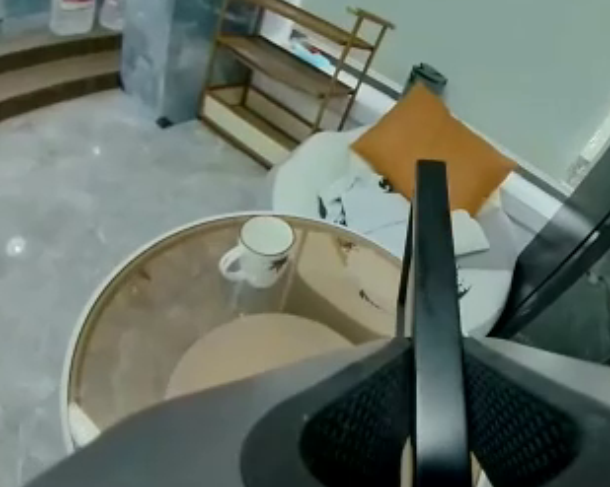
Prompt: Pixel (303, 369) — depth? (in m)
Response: approx. 0.089 m

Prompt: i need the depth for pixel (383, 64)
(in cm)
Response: approx. 128.6 cm

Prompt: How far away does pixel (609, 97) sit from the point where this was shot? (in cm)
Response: approx. 69.4 cm

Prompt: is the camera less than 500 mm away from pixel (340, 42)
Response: no

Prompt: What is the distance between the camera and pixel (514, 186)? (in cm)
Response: approx. 110.1 cm

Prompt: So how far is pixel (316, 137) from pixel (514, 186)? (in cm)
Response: approx. 91.1 cm

